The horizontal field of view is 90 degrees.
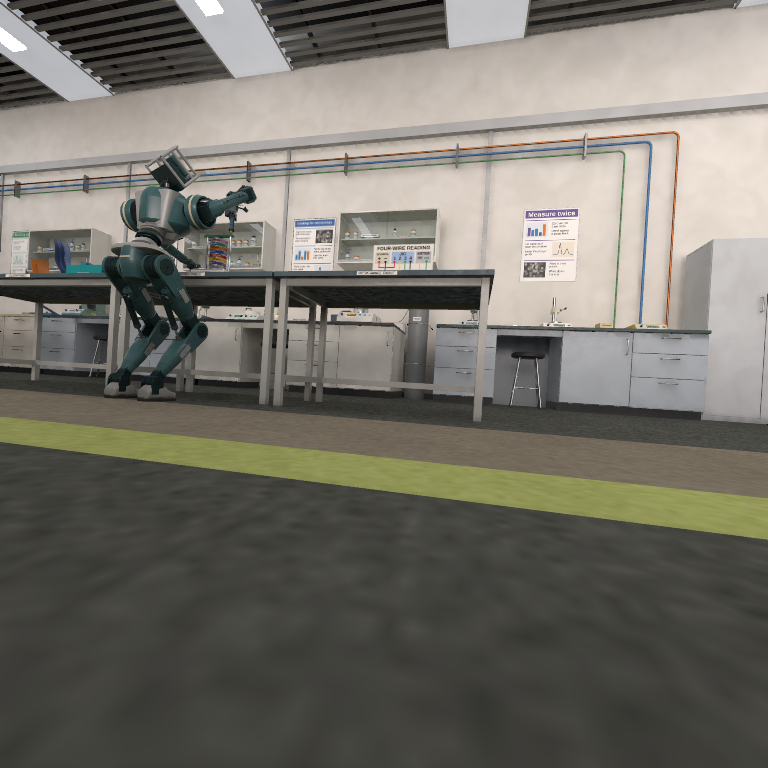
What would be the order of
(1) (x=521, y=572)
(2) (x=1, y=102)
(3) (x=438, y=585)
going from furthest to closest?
1. (2) (x=1, y=102)
2. (1) (x=521, y=572)
3. (3) (x=438, y=585)

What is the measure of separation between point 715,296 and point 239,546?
182.30 inches

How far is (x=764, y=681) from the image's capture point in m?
0.23

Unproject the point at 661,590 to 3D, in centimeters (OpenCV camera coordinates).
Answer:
(24.5, 18.3, 33.6)

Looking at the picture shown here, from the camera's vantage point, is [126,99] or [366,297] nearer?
[366,297]

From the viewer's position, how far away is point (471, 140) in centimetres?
455.3

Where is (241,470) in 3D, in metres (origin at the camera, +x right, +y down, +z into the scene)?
(-0.249, 0.151, 0.664)

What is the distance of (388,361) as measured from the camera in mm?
4009

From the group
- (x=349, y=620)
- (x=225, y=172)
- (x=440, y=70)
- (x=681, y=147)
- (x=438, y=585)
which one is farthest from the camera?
(x=225, y=172)

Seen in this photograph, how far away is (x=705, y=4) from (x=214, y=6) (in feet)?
17.20

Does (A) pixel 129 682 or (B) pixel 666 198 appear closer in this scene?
(A) pixel 129 682

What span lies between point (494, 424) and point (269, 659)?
1.72 m

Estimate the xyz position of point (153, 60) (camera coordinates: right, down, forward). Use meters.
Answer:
(-3.403, -4.776, 5.616)

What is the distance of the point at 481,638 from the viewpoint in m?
0.26

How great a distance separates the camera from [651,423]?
262.3 cm

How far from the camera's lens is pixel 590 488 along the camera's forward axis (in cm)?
68.6

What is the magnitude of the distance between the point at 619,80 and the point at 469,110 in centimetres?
161.5

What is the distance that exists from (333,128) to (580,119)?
2.96 meters

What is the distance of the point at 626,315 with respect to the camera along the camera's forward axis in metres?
4.16

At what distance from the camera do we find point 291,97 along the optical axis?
16.729 feet

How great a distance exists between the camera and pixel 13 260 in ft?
20.31

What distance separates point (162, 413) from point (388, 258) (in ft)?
5.92

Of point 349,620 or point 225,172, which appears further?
point 225,172
